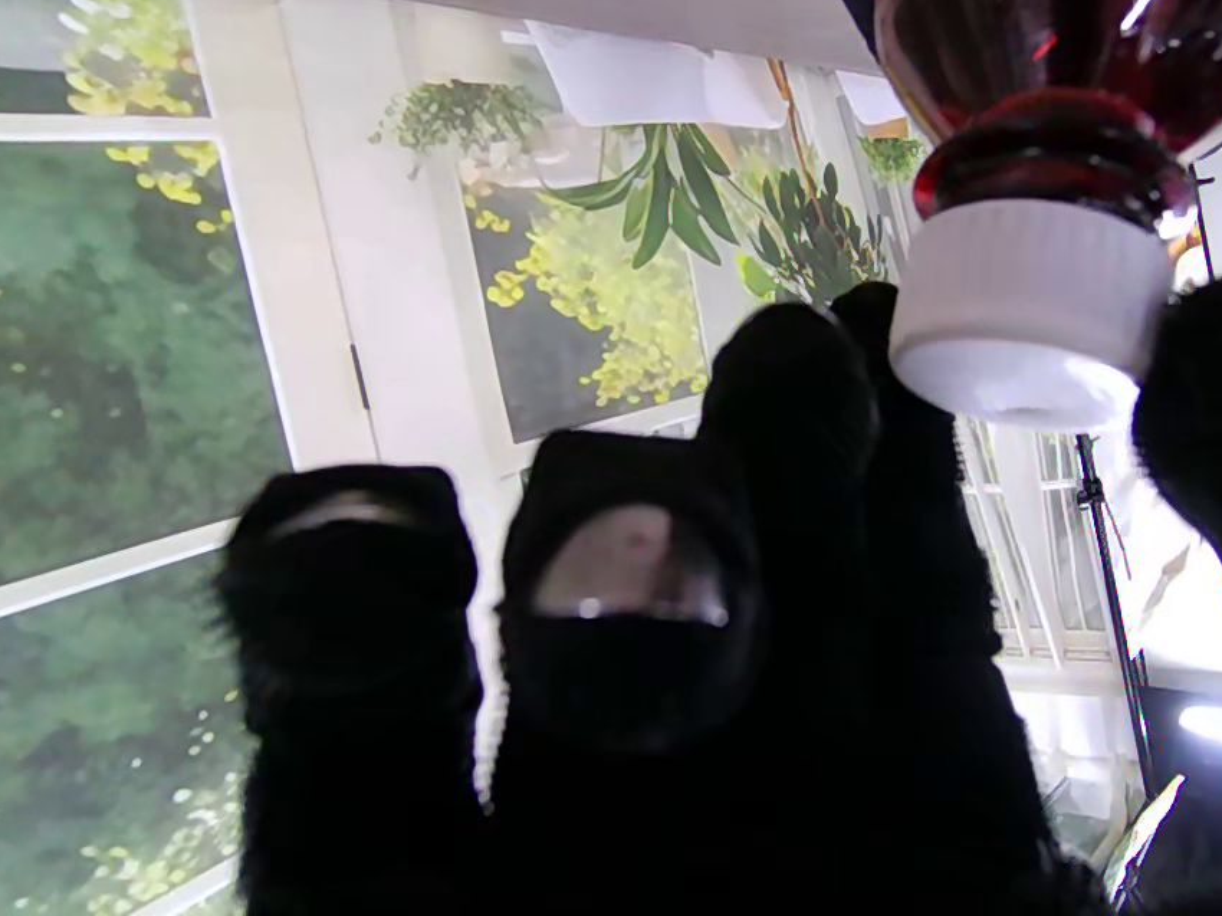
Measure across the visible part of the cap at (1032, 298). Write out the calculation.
Real size ≈ 2.6 cm
Opposite edges: (1007, 422), (1052, 201)
Size in the image = √((1052 - 1007)² + (422 - 201)²) = 226 px
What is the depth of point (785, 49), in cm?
72.5
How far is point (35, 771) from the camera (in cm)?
34.4
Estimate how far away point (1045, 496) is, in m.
1.252
